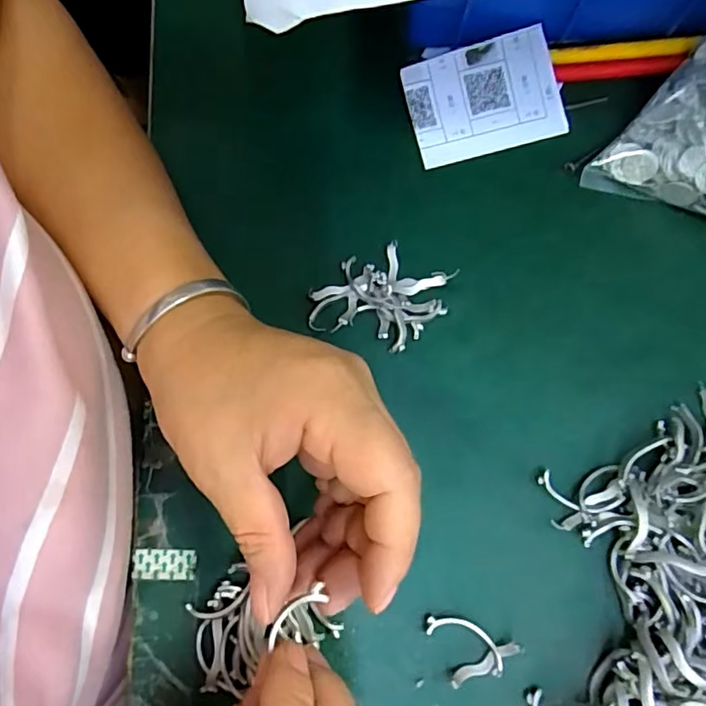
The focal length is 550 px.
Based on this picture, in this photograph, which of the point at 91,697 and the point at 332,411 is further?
the point at 91,697

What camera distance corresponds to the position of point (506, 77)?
0.286 m

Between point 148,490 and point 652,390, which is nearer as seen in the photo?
point 148,490

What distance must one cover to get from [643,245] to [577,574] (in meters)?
0.162

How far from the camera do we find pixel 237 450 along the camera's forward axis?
6.91 inches

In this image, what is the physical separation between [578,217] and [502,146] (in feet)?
0.173

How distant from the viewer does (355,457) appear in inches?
6.46

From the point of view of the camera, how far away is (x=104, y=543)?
0.646 feet

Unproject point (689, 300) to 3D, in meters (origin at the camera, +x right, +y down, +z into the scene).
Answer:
(0.164, -0.025, 0.282)

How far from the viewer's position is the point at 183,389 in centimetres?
17.7

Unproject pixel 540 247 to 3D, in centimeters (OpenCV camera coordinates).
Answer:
(9.2, -5.2, 28.1)

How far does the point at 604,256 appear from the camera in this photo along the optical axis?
0.284 meters

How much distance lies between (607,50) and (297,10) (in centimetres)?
17.2

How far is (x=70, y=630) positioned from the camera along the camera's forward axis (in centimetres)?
18.6

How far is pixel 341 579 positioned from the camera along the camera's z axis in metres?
0.184

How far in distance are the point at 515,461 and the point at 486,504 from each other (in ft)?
0.079

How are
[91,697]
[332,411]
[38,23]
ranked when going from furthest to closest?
[38,23] → [91,697] → [332,411]

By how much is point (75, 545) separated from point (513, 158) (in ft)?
0.868

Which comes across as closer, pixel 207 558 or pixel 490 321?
pixel 207 558

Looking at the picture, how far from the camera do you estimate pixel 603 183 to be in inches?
11.27

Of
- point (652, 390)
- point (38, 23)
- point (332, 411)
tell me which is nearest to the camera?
point (332, 411)

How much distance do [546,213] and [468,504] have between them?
0.149m

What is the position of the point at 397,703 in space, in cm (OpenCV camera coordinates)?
(1.8, 14.8, 23.2)
